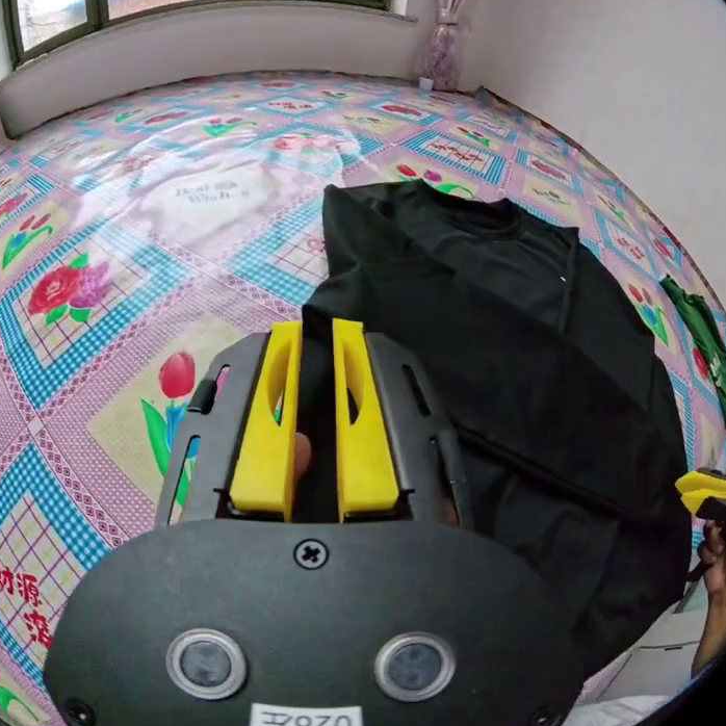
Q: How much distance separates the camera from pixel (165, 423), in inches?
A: 7.7
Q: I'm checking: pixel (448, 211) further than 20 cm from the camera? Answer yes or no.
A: Yes
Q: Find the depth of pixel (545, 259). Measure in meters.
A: 0.390
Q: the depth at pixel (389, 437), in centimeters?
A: 8.2
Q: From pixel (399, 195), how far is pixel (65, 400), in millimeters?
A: 485
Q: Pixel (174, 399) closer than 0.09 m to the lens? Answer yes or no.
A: No
